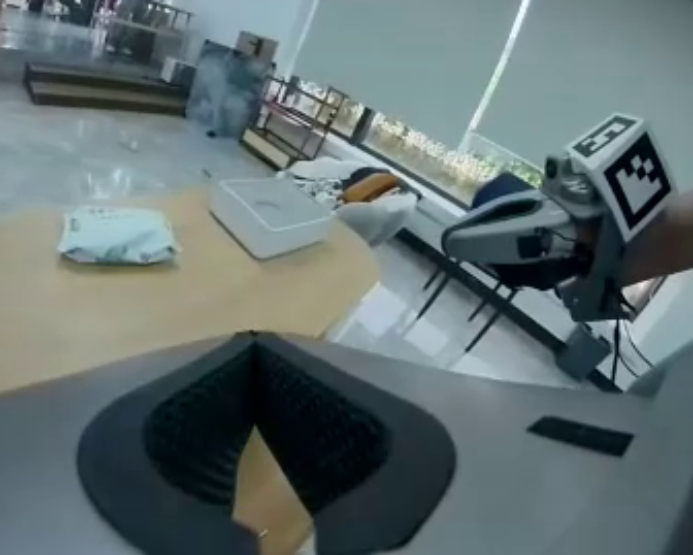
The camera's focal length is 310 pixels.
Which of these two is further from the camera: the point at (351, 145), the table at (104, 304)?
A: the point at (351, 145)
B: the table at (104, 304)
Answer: A
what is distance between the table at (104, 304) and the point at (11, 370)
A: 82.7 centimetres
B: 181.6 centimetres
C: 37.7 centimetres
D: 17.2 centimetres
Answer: D
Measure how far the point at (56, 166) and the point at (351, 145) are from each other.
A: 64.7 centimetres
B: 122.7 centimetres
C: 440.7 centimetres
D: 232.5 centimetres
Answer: D
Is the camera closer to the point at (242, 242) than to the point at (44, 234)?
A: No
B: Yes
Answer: A
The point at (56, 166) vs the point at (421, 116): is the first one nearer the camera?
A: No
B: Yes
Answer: B
